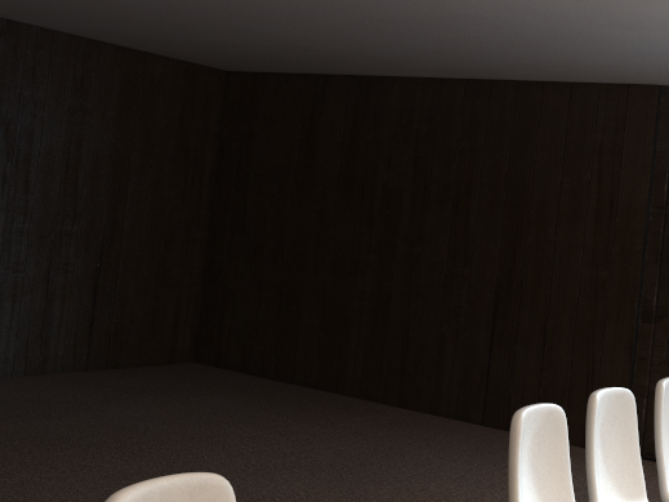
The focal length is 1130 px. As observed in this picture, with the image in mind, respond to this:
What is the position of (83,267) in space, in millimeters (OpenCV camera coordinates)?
(-1851, 113, 8639)

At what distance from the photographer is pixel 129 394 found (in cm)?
803

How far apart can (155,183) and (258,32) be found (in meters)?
2.38

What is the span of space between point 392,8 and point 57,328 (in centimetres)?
410

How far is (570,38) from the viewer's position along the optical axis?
586cm

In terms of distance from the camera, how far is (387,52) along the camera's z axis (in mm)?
7262

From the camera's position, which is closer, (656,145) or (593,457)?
(593,457)

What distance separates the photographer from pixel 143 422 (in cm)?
714

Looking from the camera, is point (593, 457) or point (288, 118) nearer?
point (593, 457)

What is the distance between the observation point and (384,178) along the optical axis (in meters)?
8.58

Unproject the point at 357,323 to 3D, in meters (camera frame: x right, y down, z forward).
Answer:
(0.18, 0.54, 8.69)

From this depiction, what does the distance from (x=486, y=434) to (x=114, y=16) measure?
3670 millimetres

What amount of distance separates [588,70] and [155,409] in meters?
3.55

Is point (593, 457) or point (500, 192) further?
point (500, 192)

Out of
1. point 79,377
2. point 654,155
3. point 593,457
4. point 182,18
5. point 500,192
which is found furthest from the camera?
point 79,377

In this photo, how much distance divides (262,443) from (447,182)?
8.13 feet

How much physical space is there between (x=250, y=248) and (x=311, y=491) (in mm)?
3773

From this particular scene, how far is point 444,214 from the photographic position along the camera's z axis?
27.1 ft

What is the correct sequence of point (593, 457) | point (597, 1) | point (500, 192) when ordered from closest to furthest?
point (593, 457)
point (597, 1)
point (500, 192)

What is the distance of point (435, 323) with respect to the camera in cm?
828

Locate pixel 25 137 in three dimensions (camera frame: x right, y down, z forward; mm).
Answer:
(-2144, -801, 8088)

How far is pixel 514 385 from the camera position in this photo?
7.87 m

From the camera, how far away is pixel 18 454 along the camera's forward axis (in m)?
6.08
